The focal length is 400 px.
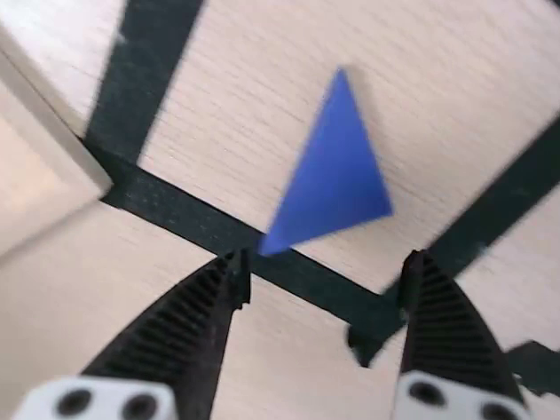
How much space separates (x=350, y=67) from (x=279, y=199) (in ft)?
0.158

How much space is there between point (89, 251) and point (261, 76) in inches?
3.72

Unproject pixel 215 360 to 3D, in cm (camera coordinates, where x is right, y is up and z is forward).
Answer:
(-1.6, -3.7, 10.0)

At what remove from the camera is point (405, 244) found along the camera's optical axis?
0.145 m

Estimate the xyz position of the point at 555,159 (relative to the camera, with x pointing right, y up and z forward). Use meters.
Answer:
(0.085, 0.016, 0.125)

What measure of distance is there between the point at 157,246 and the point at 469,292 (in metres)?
0.119

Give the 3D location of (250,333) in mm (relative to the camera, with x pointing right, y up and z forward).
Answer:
(-13, -53, 173)

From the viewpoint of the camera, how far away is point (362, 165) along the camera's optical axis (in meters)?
0.123

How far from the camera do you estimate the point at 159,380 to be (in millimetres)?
80

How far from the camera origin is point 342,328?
16.8 centimetres

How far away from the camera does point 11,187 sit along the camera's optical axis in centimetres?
14.0

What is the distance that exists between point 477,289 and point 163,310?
0.116 metres

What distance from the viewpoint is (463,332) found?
0.091 metres

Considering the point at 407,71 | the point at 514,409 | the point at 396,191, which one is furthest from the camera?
the point at 396,191

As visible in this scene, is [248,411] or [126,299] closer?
[126,299]

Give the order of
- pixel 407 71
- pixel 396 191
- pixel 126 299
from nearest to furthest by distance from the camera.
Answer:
pixel 407 71 → pixel 396 191 → pixel 126 299

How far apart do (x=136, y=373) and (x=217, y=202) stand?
68mm

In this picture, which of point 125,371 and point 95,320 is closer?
point 125,371

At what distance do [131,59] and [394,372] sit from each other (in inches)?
6.40

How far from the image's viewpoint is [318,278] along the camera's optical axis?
0.155 metres

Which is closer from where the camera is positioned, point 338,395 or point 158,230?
point 158,230

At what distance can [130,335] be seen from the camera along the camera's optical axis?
9.0 centimetres

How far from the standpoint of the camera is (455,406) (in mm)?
72
